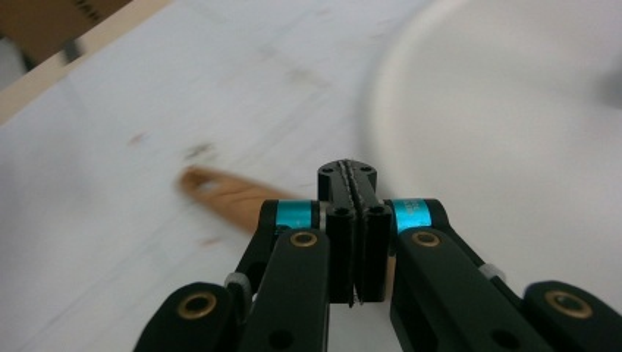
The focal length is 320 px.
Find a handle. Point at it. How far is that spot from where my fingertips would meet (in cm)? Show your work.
Where the fingertips would meet: pixel (336, 193), depth: about 11.2 cm
Handle: pixel (228, 198), depth: about 15.7 cm
Ahead = object depth - fingertip depth = 15.7 - 11.2 = 4.5 cm
Right of the fingertips: about -5.0 cm
Down from the fingertips: about 0.5 cm
Straight-line distance = sqrt(ahead^2 + right^2 + down^2) = sqrt(4.5^2 + (-5.0)^2 + 0.5^2) = 6.7 cm
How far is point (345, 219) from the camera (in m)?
0.07
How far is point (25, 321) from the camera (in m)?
0.16
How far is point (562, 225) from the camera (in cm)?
10.7
